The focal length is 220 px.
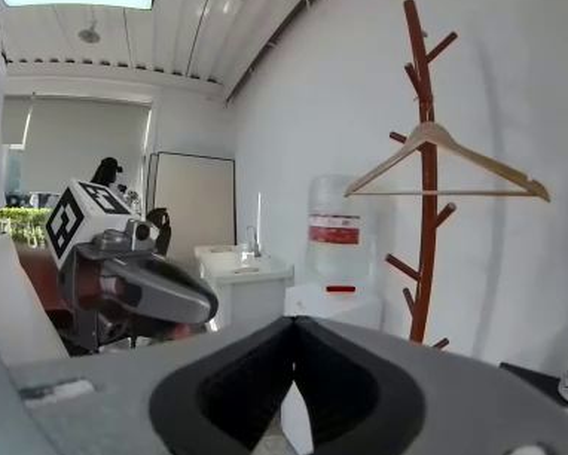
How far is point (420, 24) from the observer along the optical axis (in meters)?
0.37

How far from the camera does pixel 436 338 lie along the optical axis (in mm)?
627

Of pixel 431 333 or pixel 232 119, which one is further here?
pixel 232 119

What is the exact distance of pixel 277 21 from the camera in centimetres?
144.8

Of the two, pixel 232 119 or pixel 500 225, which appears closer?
pixel 500 225

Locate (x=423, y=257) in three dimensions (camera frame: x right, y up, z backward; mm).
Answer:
(293, -70, -427)

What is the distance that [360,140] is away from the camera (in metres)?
0.94

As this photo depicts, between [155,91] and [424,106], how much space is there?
3403mm

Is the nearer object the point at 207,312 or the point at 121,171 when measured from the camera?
the point at 207,312

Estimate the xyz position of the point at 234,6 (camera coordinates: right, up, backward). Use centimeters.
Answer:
(-47.6, 193.4, -142.8)

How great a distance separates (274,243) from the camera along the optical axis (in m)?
1.70

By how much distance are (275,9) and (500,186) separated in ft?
6.58

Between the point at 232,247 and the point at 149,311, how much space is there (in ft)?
6.84

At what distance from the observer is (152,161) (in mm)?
2446

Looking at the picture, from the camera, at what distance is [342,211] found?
769mm

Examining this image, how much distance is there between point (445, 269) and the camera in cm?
61.3

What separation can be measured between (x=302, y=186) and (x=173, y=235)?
1666 mm

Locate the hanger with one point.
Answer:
(445,158)
